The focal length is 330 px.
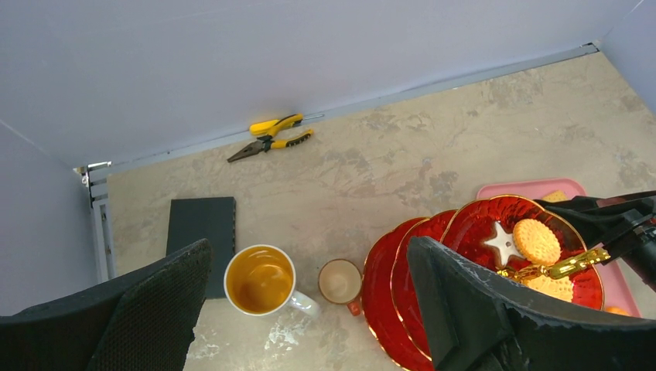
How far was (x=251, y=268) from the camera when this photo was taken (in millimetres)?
454

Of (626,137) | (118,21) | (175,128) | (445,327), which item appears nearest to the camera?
(445,327)

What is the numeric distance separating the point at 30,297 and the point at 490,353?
526 millimetres

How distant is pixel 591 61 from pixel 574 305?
0.947m

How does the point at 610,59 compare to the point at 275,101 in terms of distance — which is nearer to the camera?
the point at 275,101

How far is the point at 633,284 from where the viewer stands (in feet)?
1.866

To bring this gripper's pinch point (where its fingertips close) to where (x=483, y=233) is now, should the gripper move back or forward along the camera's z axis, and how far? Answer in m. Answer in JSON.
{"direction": "forward", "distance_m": 0.184}

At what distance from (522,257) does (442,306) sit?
0.253 metres

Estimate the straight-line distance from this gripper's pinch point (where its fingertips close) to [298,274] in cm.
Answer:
40.2

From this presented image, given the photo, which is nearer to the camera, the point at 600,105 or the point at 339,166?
the point at 339,166

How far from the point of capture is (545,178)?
25.12 inches

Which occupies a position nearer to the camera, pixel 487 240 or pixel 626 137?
pixel 487 240

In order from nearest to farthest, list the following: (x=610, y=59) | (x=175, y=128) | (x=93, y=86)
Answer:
1. (x=93, y=86)
2. (x=175, y=128)
3. (x=610, y=59)

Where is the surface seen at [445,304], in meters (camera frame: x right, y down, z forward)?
(0.040, 0.041, 0.116)

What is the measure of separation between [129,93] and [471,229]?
495mm

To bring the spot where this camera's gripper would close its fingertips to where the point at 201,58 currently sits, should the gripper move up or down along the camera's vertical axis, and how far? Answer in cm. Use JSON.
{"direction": "up", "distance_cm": 21.1}

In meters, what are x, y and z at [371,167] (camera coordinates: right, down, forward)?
(0.072, -0.040, 0.617)

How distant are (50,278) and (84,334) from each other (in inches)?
19.64

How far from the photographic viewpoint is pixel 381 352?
49.9 cm

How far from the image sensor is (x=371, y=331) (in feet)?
1.554

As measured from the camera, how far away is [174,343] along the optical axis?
4.42 inches

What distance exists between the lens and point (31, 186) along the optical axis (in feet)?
1.520

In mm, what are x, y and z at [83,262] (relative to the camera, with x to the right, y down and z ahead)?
(-391, 115, 514)

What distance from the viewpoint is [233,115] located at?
1.954 feet

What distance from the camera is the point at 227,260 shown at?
1.665 feet

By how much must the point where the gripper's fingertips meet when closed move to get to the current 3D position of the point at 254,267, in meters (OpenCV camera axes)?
(-0.100, 0.084, 0.309)

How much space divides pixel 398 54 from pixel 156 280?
60.2 cm
